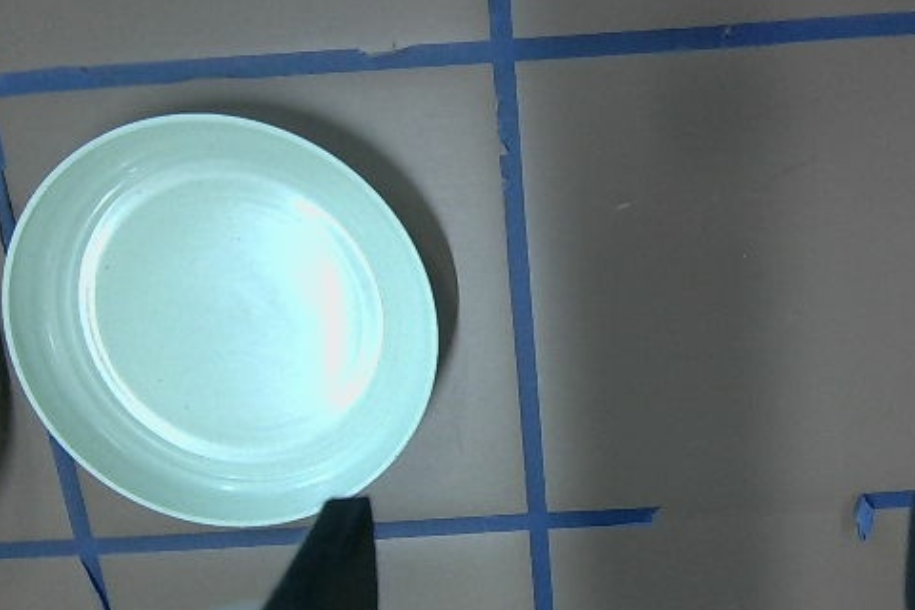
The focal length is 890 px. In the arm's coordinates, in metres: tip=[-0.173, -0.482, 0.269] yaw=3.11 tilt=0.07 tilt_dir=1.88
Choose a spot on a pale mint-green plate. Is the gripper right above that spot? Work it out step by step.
Pale mint-green plate: at (220, 302)
Going straight down, the gripper lands at: (599, 230)
Gap right in the picture: about -0.180 m
Gap up in the picture: about -0.031 m
Picture right, in the arm's axes = (cos(yaw), sin(yaw)) = (cos(3.11), sin(3.11)) = (-1.000, 0.032)
Picture up, in the arm's axes = (-sin(yaw), cos(yaw)) = (-0.032, -1.000)
Move = gap right * picture right + gap up * picture up = -0.180 * (-1.000, 0.032) + (-0.031) * (-0.032, -1.000) = (0.181, 0.025) m
Target = tip + move = (-0.173, -0.482) + (0.181, 0.025) = (0.008, -0.457) m
Length of the move = sqrt(0.181^2 + 0.025^2) = 0.183 m
Lined up (within 0.02 m)? 0.183 >= 0.02, so no
